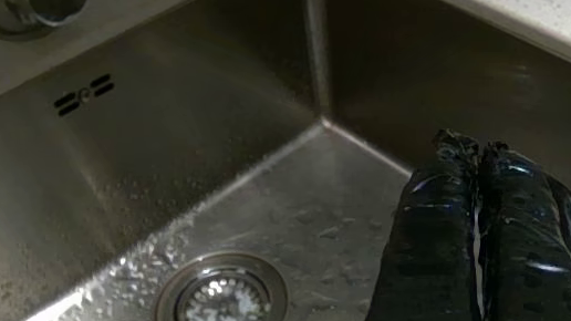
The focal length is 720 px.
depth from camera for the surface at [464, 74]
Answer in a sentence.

The surface at [464, 74] lies at roughly 24.5 inches from the camera.

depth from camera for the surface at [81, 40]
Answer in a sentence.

The surface at [81, 40] lies at roughly 23.6 inches from the camera.

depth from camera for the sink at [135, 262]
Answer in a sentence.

The sink at [135, 262] lies at roughly 27.4 inches from the camera.

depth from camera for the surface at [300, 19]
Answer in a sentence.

The surface at [300, 19] lies at roughly 28.6 inches from the camera.

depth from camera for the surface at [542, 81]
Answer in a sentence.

The surface at [542, 81] lies at roughly 21.9 inches from the camera.

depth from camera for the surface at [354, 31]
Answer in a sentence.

The surface at [354, 31] lies at roughly 27.8 inches from the camera.

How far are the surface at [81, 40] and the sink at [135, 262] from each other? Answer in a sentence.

The vector from the surface at [81, 40] to the sink at [135, 262] has a length of 8.3 inches.

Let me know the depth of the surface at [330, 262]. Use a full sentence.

The distance between the camera and the surface at [330, 262] comes out to 26.3 inches.

